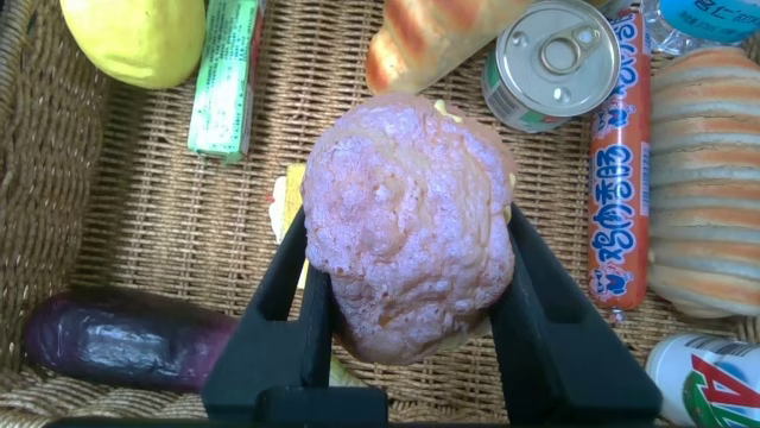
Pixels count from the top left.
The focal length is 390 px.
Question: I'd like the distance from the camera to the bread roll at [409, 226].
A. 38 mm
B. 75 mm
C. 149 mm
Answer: B

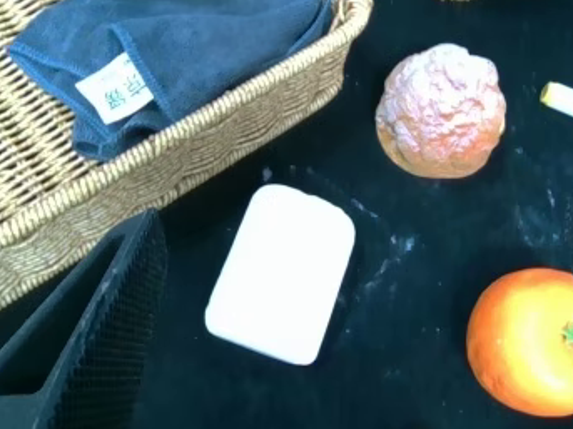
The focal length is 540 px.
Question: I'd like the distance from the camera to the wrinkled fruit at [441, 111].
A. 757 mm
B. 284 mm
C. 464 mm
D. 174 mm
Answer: B

